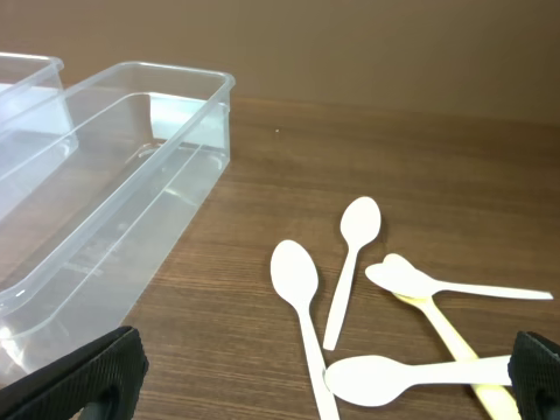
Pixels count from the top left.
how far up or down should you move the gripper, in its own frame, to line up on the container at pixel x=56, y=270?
4 cm down
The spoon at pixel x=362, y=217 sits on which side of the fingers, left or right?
Right
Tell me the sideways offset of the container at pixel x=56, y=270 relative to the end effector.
14 cm to the left
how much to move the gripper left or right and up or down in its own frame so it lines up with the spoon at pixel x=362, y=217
3 cm to the right, 9 cm down
